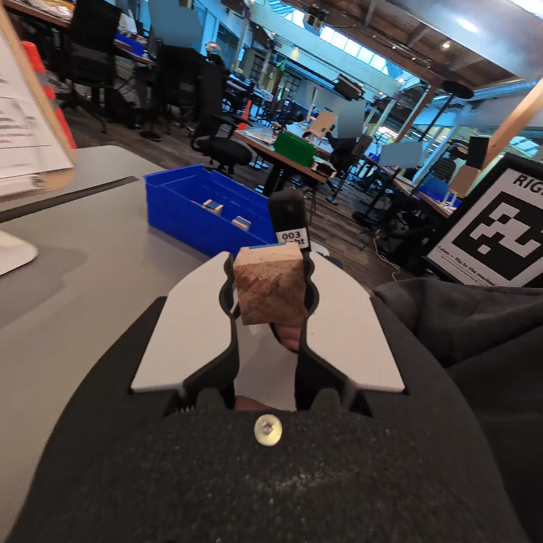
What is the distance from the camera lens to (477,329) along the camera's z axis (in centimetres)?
34.7

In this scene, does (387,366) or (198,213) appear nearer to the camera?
(387,366)

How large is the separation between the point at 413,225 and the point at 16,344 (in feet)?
12.502

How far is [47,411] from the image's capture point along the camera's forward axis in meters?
0.220

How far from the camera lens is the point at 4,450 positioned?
7.59 inches

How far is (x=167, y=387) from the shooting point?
0.200 ft

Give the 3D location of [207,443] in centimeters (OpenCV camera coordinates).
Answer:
(-1.3, 3.5, 4.7)

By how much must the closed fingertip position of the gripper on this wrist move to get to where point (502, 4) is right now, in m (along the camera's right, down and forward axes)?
(2.670, -3.071, 2.487)

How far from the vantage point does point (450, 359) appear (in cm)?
36.3

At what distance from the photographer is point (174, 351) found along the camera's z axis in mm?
70

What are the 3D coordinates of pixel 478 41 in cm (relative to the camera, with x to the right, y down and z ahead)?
(264.4, -292.5, 290.4)

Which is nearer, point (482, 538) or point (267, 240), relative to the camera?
point (482, 538)

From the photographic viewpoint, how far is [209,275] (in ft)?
0.343

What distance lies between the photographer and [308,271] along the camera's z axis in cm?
12.0

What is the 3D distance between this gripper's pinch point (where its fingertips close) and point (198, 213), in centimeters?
33.4

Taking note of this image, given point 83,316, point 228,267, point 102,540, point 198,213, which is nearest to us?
point 102,540

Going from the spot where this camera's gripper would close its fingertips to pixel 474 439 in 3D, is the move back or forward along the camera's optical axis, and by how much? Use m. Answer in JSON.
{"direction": "back", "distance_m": 0.092}

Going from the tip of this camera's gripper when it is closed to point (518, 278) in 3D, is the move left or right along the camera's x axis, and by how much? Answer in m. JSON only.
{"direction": "right", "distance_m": 0.571}

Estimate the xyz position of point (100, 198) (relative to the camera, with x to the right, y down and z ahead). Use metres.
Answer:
(-0.368, -0.156, 0.489)

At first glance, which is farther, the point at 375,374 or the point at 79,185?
the point at 79,185

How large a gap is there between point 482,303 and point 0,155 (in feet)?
2.244

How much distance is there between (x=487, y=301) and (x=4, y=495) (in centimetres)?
62.6

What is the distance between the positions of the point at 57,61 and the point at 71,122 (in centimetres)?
47.5

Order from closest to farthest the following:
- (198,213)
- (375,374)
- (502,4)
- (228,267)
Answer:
(375,374), (228,267), (198,213), (502,4)

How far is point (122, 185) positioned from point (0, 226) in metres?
0.263

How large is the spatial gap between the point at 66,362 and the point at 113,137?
303.8cm

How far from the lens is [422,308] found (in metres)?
0.430
